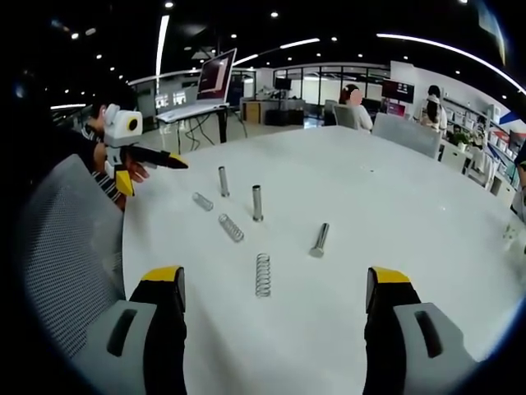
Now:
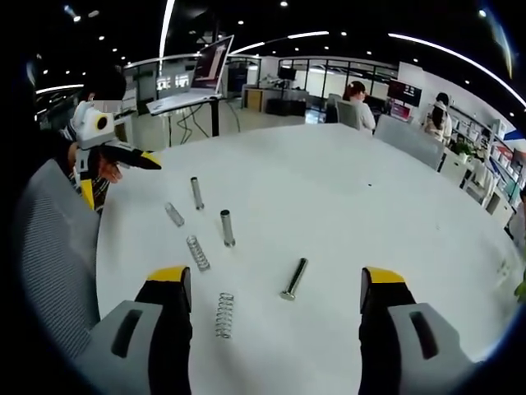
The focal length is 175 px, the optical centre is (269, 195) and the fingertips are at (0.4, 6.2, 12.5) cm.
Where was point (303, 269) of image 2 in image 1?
[326, 230]
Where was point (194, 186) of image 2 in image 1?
[221, 174]
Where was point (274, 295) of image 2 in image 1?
[305, 253]
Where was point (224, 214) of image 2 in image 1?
[256, 187]
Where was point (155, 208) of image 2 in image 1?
[182, 201]
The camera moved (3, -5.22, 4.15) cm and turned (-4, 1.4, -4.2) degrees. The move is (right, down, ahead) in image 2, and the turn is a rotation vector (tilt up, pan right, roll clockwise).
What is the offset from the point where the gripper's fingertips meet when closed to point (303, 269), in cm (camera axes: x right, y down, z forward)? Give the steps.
In image 1: (326, 230)
Lens distortion: small
With the camera's turn undone = (326, 230) rotated by (4, -1.4, 4.2) degrees = (318, 221)
Disparity in y = 221 - 269 = -48 px
Pixels from centre = 221 - 195 = 26 px
Depth = (focal length * move down - pixels from centre * move ahead) / disparity = (175 * (-5.22) - 26 * 4.15) / (-48) = (-913.5 - 107.9) / (-48) = -1021.4 / (-48) = 21.3 cm
Right of the camera ≈ 4.5 cm
Down from the camera ≈ 9.7 cm
From the fingertips = (right, down, depth) - fingertips = (4.5, 9.7, 21.3) - (0.4, 6.2, 12.5) = (4.1, 3.5, 8.8) cm
If I closed now, would that point be between the fingertips? no
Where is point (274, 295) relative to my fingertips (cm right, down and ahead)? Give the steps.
In image 1: (305, 253)
Lens distortion: too large to triangulate
Depth by eye ≈ 17.7 cm
Right of the camera ≈ 0.6 cm
Down from the camera ≈ 11.6 cm
From the fingertips = (right, down, depth) - fingertips = (0.6, 11.6, 17.7) - (0.4, 6.2, 12.5) = (0.2, 5.4, 5.2) cm
If I closed now, would that point be between the fingertips? no
